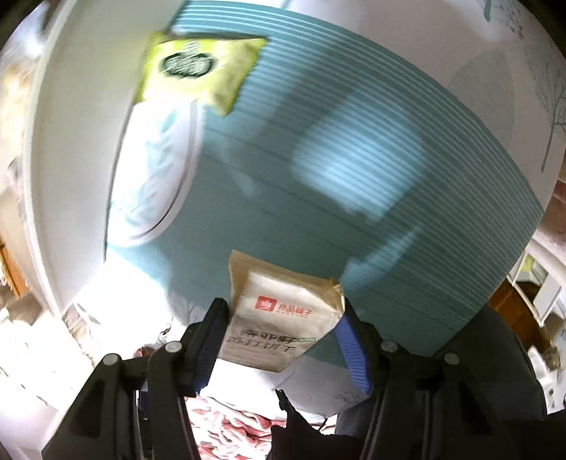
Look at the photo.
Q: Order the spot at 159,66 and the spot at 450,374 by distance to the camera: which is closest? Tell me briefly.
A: Pretty sure it's the spot at 450,374.
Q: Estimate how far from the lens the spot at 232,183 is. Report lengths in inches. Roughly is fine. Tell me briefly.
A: The depth is 4 inches.
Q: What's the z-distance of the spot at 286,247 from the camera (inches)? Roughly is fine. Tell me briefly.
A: I'd estimate 4 inches.
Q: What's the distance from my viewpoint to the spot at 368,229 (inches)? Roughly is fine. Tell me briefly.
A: That's 4 inches.
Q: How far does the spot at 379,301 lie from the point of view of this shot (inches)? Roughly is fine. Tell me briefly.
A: Looks like 5 inches.
